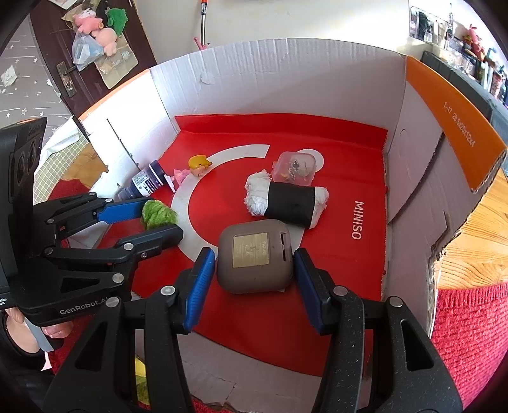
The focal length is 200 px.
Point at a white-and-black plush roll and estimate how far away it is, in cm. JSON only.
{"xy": [298, 205], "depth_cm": 13.4}
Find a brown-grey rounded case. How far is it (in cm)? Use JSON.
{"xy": [254, 257], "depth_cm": 11.0}
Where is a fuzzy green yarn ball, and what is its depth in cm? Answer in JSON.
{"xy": [156, 214], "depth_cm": 14.6}
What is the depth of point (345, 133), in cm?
17.2
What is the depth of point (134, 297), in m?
0.122
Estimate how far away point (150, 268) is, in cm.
14.0
